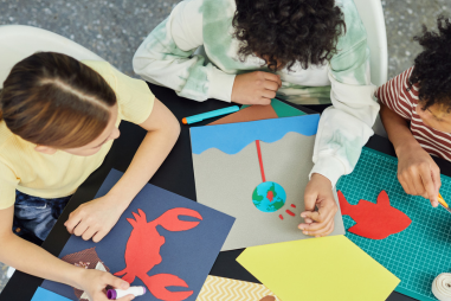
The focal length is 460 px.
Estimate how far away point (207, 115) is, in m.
0.98
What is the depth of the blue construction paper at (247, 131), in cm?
96.4
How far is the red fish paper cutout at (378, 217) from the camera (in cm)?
91.5
